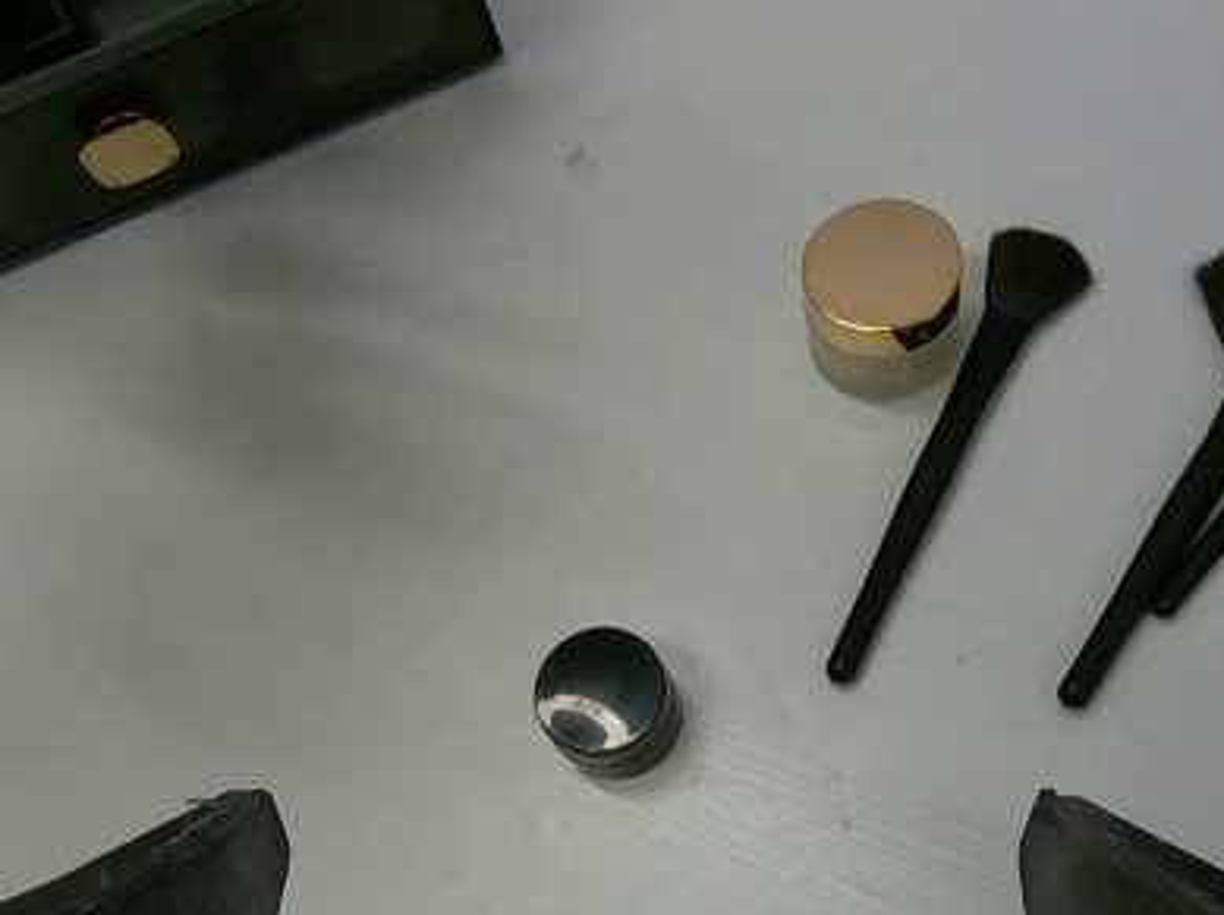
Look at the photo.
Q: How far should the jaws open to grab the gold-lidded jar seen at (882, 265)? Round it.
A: About 5cm.
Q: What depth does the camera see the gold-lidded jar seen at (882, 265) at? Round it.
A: The camera is 43cm from the gold-lidded jar seen at (882, 265).
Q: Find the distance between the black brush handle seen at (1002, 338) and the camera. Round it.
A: Depth: 45cm.
